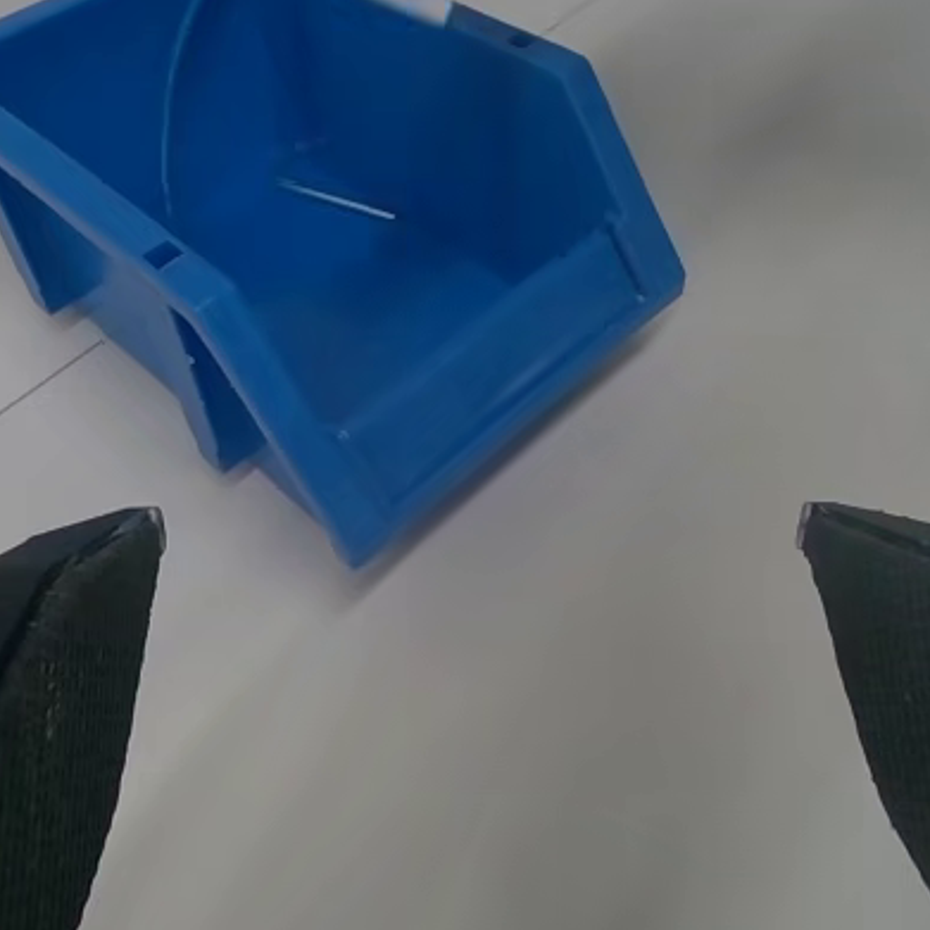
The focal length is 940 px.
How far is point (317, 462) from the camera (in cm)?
20.6
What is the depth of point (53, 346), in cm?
29.5
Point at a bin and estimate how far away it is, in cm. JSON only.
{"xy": [362, 438], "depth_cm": 21.2}
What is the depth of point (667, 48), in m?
0.378
